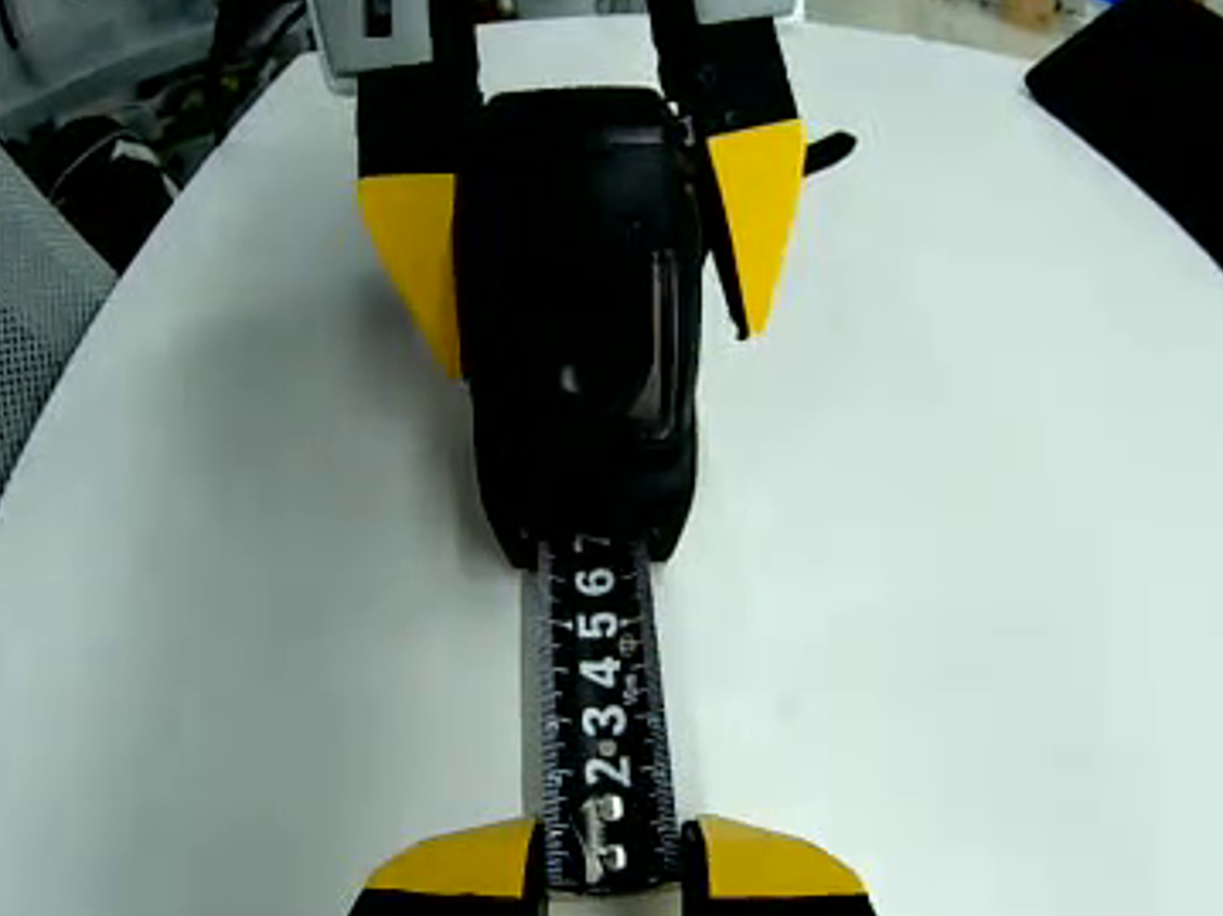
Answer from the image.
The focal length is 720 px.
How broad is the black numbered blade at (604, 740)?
~2.2 centimeters.

